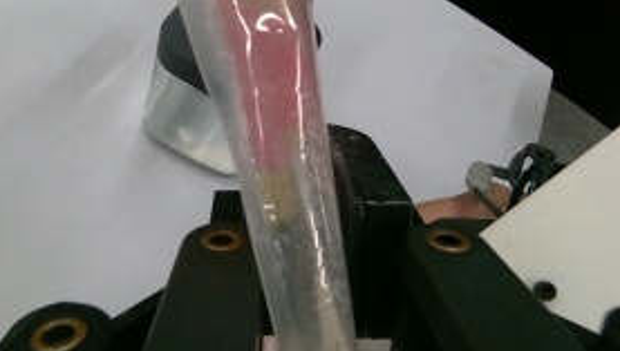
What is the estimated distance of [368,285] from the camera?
0.267 ft

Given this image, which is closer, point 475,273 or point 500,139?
point 475,273

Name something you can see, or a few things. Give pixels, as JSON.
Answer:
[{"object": "bag", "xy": [274, 103]}]

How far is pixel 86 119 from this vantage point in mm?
275

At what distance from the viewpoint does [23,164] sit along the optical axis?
24.9 centimetres

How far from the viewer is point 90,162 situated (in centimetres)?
26.5

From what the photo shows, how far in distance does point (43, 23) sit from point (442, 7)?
1.138 ft

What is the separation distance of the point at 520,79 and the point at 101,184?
379 millimetres

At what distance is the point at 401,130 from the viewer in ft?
1.229

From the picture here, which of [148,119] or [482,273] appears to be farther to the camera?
[148,119]

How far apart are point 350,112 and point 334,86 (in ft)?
0.080

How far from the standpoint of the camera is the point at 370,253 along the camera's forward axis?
81 millimetres

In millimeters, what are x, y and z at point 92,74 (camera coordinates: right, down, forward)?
(-137, -63, 290)

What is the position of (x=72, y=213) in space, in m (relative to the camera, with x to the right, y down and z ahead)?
(-0.127, 0.021, 0.248)

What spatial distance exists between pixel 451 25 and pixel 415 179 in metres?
0.182

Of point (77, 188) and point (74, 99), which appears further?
point (74, 99)

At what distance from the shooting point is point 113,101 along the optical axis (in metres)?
0.288

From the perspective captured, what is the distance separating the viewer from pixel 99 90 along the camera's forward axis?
287 millimetres
